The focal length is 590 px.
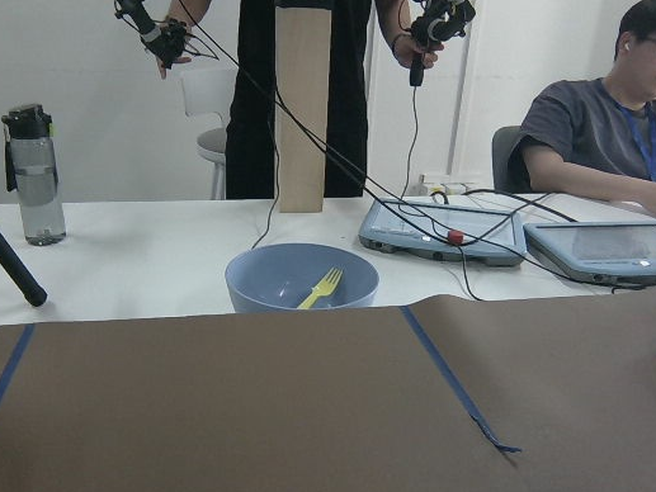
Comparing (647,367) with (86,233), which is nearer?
(647,367)

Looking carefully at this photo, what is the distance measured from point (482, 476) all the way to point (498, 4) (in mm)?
2405

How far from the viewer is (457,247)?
1023 mm

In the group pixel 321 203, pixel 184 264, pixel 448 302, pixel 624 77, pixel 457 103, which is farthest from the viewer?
pixel 457 103

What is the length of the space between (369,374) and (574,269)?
0.576 metres

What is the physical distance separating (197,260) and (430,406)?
58.2cm

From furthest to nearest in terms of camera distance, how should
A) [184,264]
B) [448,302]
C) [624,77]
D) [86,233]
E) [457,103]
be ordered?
[457,103] > [624,77] > [86,233] > [184,264] > [448,302]

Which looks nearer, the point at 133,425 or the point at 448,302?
the point at 133,425

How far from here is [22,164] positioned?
950mm

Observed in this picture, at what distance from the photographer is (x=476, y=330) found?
2.060 ft

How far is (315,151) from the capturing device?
1181 mm

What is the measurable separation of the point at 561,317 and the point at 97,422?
0.494 metres

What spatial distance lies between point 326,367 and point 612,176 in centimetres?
108.7

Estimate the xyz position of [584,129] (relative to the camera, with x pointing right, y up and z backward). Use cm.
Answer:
(65.4, 29.6, -154.3)

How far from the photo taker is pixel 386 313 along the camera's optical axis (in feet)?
2.130

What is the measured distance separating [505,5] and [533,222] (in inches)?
64.09

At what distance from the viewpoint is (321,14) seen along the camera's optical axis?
43.10 inches

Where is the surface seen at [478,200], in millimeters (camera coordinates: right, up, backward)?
(328, 98, -1302)

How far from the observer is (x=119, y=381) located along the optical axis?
512 millimetres

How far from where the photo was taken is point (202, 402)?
49.2cm

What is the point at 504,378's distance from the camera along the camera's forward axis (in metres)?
0.553

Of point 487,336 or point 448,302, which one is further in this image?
point 448,302

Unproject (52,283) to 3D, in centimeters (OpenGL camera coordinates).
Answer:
(-41.9, -5.7, -88.3)
